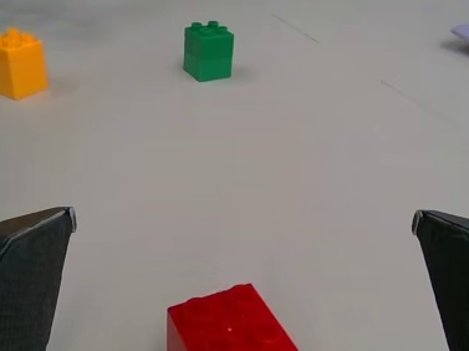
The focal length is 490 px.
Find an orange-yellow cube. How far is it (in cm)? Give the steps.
Location: (13, 52)
Edge pixels: (9, 29), (21, 98)
Size in the image = √((21 − 9)² + (98 − 29)²) = 70 px
Actual size ≈ 4.8 cm
Distance = focal length × actual size ÷ size in the image = 490 × 4.8 ÷ 70 = 33.6 cm
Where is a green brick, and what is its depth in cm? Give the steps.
Location: (209, 49)
Edge pixels: (208, 23), (208, 80)
Size in the image = 80 − 23 = 57 px
Actual size ≈ 4.4 cm
Distance = focal length × actual size ÷ size in the image = 490 × 4.4 ÷ 57 = 37.8 cm
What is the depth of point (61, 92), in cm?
36.3
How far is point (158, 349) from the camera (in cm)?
18.0
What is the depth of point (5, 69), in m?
0.337
